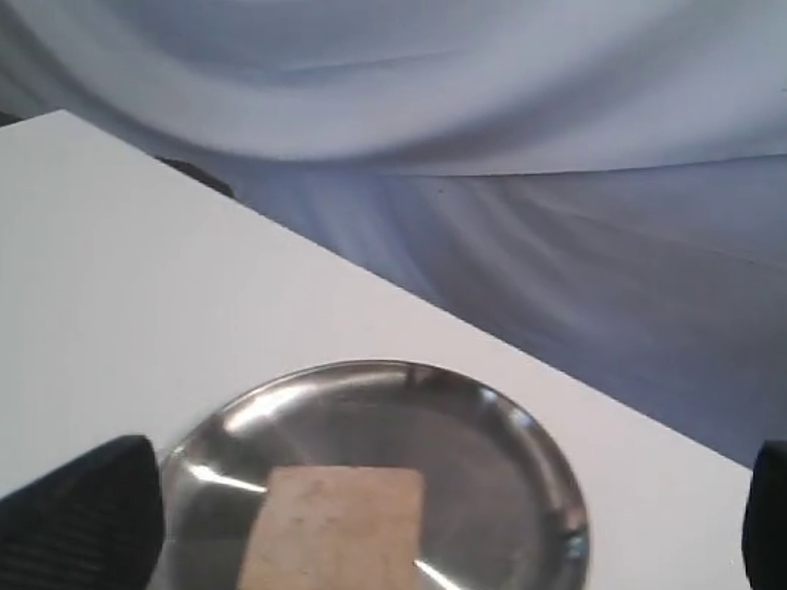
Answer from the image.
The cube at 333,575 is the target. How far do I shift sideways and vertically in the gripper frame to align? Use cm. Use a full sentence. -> The in-plane displacement from the gripper axis to the cube at 333,575 amounts to 4.9 centimetres left and 14.5 centimetres down.
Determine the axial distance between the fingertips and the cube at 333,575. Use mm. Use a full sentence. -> Measured along the approach axis, the fingertips are short of the cube at 333,575 by 166 millimetres.
